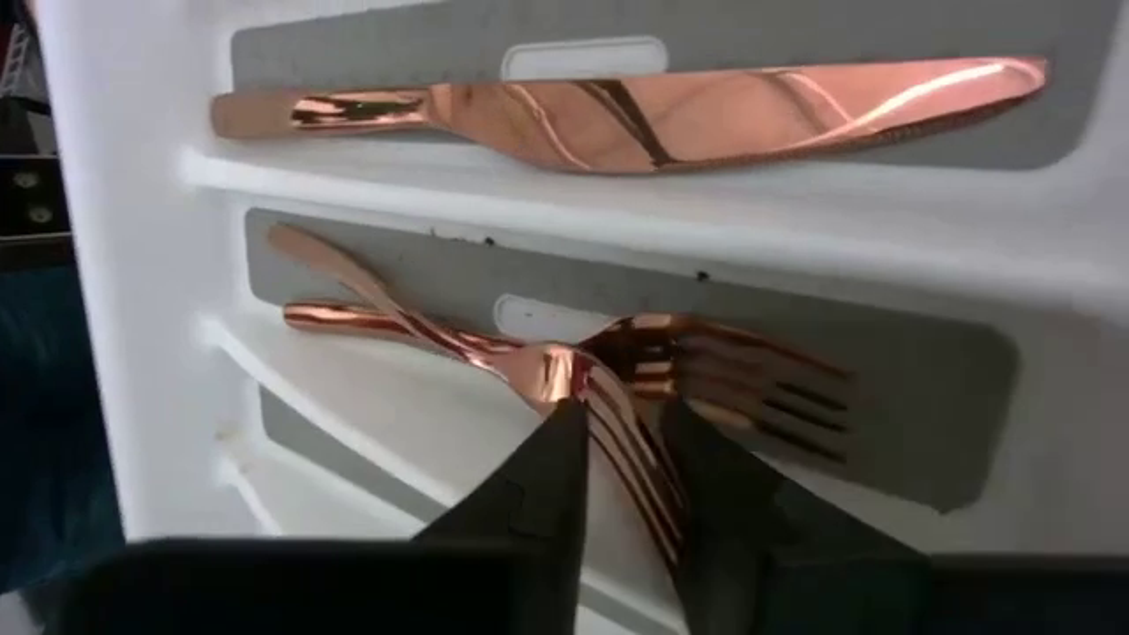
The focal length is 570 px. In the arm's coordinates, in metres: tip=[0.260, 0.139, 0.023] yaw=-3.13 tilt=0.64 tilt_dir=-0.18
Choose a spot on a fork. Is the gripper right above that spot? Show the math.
Fork: at (600, 381)
Spot straight below the gripper: (625, 416)
Gap right in the picture ≈ -0.012 m
Gap up in the picture ≈ 0.002 m
Picture right, in the arm's axes = (cos(yaw), sin(yaw)) = (cos(-3.13), sin(-3.13)) = (-1.000, -0.012)
Picture up, in the arm's axes = (-sin(yaw), cos(yaw)) = (0.012, -1.000)
Move = gap right × picture right + gap up × picture up = -0.012 × (-1.000, -0.012) + 0.002 × (0.012, -1.000) = (0.012, -0.002) m
Goal = tip + move = (0.260, 0.139) + (0.012, -0.002) = (0.272, 0.137) m
Distance to move = √(0.012² + (-0.002)²) = 0.012 m
Lined up (within 0.02 m)? 0.012 < 0.02, so yes
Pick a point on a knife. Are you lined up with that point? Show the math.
Knife: at (616, 108)
Spot straight below the gripper: (625, 416)
Gap right in the picture ≈ -0.015 m
Gap up in the picture ≈ 0.059 m
Picture right, in the arm's axes = (cos(yaw), sin(yaw)) = (cos(-3.13), sin(-3.13)) = (-1.000, -0.012)
Picture up, in the arm's axes = (-sin(yaw), cos(yaw)) = (0.012, -1.000)
Move = gap right × picture right + gap up × picture up = -0.015 × (-1.000, -0.012) + 0.059 × (0.012, -1.000) = (0.016, -0.059) m
Goal = tip + move = (0.260, 0.139) + (0.016, -0.059) = (0.276, 0.080) m
Distance to move = √(0.016² + (-0.059)²) = 0.061 m
Lined up (within 0.02 m)? 0.061 ≥ 0.02, so no
